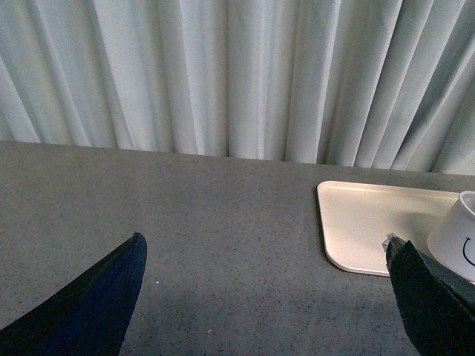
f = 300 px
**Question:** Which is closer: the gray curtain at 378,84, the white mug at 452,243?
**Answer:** white mug

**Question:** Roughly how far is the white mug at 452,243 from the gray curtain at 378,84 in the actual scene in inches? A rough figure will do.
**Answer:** 12

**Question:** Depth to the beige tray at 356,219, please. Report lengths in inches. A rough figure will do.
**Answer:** 19

